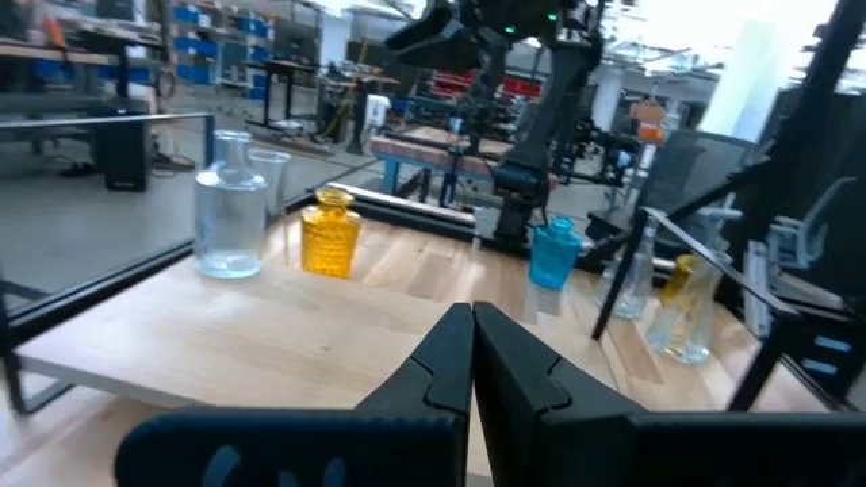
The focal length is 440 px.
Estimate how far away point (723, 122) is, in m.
3.44
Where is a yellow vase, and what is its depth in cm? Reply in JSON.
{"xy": [329, 222], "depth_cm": 51.9}
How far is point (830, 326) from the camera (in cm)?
71.6
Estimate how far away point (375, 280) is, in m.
0.56
